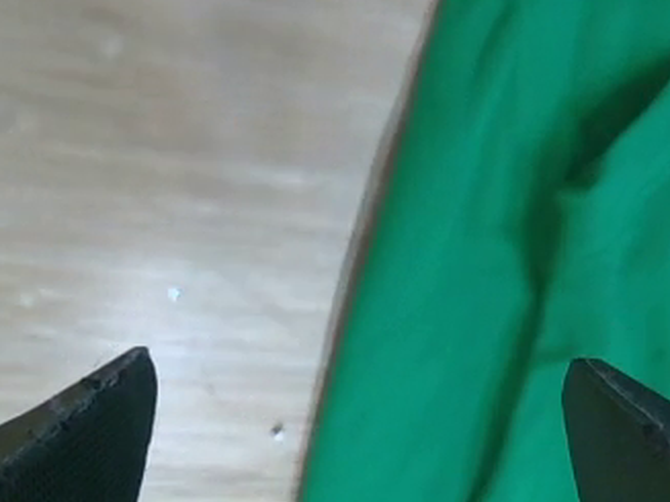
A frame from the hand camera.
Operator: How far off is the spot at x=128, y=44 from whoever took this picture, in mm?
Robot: 220
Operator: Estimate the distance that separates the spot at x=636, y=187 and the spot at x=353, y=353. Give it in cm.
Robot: 10.3
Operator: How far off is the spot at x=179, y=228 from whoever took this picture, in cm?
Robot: 23.6
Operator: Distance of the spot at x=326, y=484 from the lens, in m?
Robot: 0.268
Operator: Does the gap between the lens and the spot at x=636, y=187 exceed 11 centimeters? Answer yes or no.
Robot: yes
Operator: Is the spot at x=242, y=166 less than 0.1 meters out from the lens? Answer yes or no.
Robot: no
